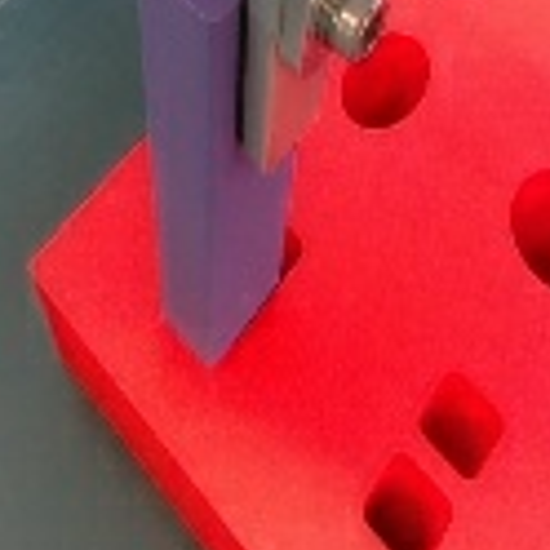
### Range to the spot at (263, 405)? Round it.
0.19 m

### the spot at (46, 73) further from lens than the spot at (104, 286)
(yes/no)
yes

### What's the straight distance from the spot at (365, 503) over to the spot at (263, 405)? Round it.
0.03 m

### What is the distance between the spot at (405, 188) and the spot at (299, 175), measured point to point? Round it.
0.03 m

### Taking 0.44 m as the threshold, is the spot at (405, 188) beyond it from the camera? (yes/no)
no

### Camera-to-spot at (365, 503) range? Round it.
0.19 m

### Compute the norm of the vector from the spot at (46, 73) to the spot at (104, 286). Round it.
0.13 m

